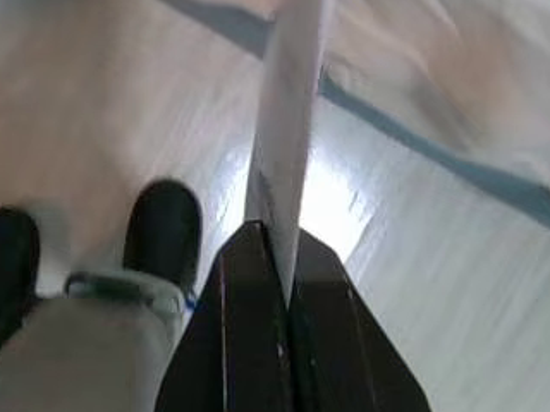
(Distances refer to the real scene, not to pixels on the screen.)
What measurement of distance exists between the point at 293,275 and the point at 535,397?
699 mm

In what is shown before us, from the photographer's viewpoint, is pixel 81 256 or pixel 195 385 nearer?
pixel 195 385

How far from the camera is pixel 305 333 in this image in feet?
0.252

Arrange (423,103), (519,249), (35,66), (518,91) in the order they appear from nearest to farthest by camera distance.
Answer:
(518,91) < (423,103) < (35,66) < (519,249)

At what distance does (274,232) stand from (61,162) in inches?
21.69

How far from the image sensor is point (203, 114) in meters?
0.613

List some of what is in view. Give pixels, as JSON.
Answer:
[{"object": "thin paper sheet", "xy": [299, 74]}]

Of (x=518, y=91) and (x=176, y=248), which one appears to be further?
(x=176, y=248)

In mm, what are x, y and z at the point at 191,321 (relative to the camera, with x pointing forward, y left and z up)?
(80, 10, -13)

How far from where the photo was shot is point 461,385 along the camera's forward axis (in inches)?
27.44

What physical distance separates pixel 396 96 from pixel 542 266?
0.401 meters

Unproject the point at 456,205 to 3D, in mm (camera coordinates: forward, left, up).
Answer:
(672, -169, 2)

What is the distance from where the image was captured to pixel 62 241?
0.624 meters

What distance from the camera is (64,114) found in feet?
1.966

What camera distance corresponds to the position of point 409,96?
1.140ft

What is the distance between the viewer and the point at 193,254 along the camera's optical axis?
0.613m

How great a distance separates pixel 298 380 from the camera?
0.244 ft

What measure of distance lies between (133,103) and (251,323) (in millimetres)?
553
